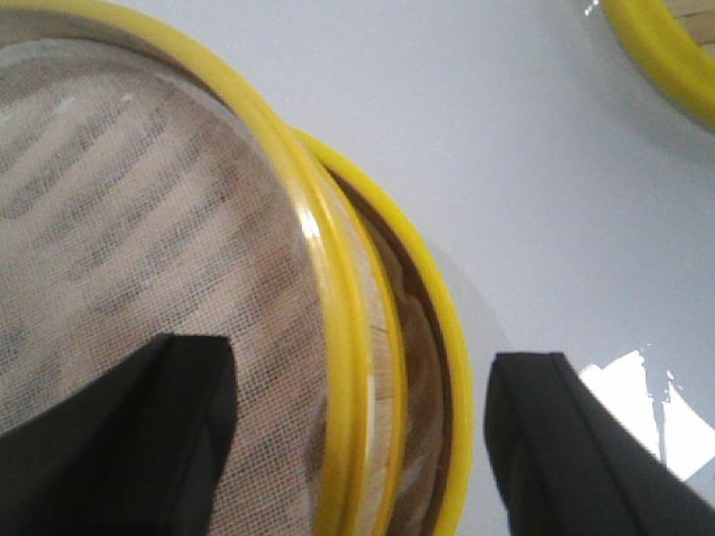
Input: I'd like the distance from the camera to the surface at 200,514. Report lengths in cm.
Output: 8.6 centimetres
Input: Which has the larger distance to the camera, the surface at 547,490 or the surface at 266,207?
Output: The surface at 266,207
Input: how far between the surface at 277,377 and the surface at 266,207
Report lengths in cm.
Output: 4.6 centimetres
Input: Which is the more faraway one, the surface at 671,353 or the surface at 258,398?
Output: The surface at 671,353
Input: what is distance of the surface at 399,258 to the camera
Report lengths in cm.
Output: 22.5 centimetres
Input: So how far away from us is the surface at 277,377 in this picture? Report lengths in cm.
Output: 17.1 centimetres
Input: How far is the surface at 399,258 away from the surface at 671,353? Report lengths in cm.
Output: 13.8 centimetres
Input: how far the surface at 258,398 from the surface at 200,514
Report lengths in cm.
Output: 8.6 centimetres
